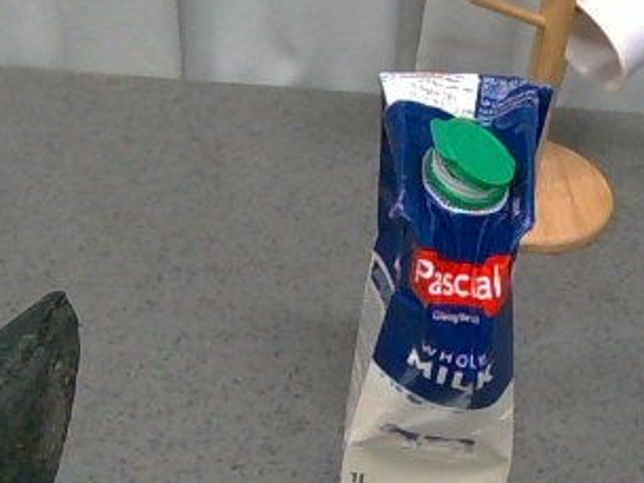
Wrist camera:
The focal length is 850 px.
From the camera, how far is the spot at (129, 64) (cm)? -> Estimated at 71.8 cm.
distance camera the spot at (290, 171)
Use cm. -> I'd estimate 61.6 cm.
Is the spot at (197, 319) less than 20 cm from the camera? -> no
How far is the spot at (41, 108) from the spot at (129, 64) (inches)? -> It comes to 3.5 in.
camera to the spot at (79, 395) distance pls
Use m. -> 0.447 m.
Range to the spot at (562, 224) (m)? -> Approximately 0.564 m.
